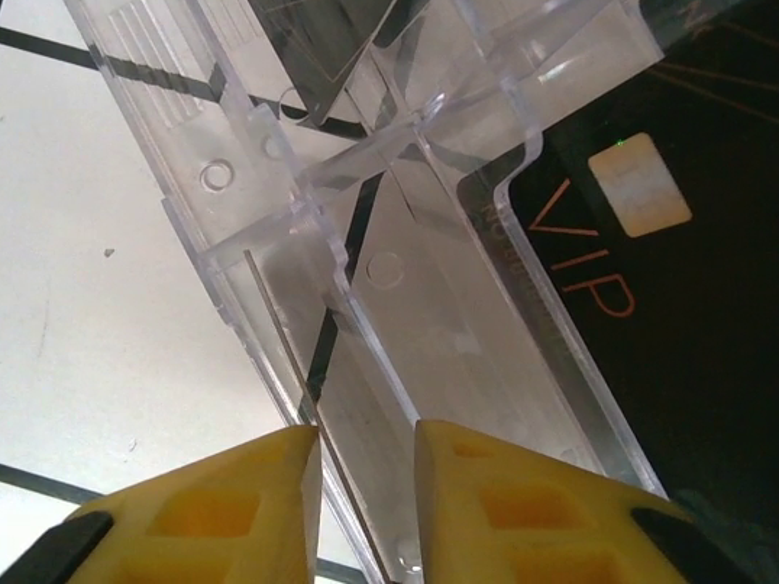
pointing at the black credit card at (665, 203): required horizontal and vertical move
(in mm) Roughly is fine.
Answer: Needs 33mm right and 48mm up to point at the black credit card at (665, 203).
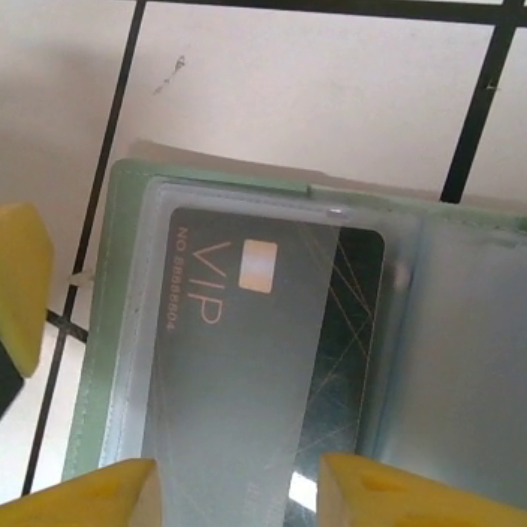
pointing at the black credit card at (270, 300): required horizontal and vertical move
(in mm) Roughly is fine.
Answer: Needs 8mm right and 7mm up to point at the black credit card at (270, 300).
